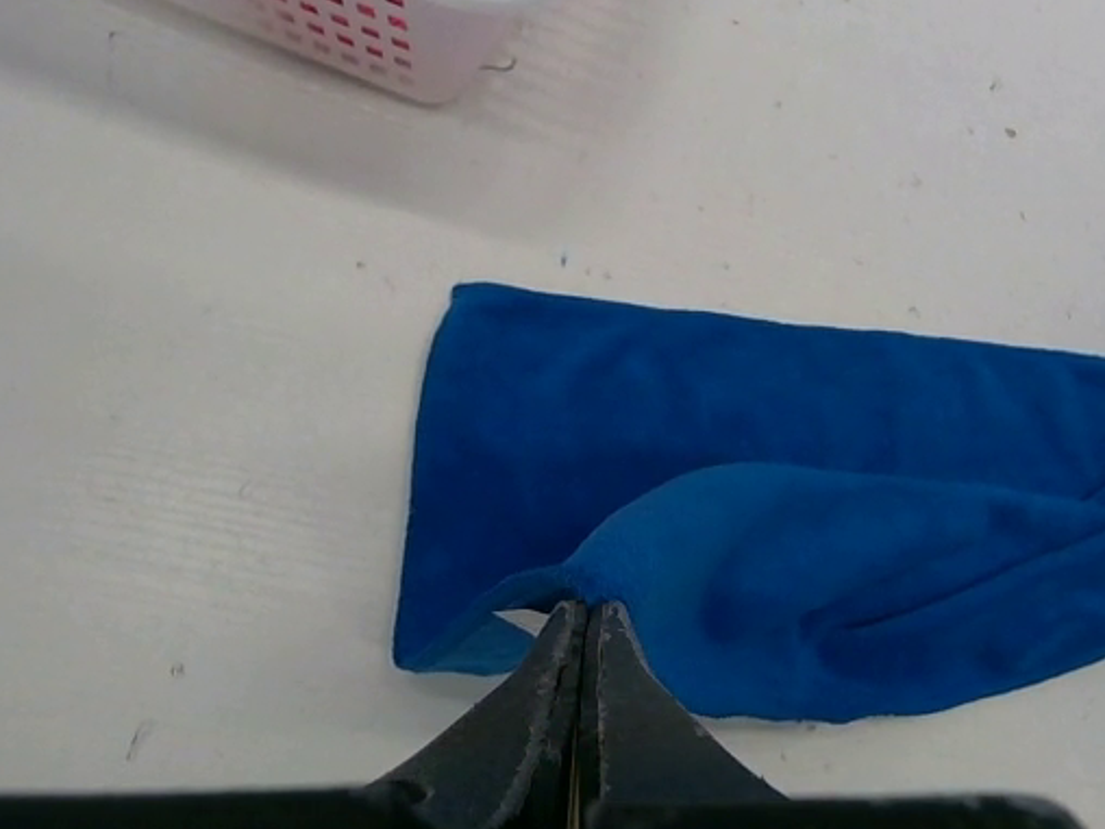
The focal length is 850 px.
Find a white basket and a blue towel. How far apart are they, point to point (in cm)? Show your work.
White basket: at (401, 18), depth ≈ 27.0 cm
Blue towel: at (840, 525), depth ≈ 31.1 cm
Offset across the image ≈ 22.3 cm
Depth offset = 31.1 - 27.0 = 4.1 cm
Distance = √(offset across the image² + depth offset²) = √(22.3² + 4.1²) = 22.7 cm
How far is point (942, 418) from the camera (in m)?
0.365
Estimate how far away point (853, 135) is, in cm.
39.4
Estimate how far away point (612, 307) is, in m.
0.335
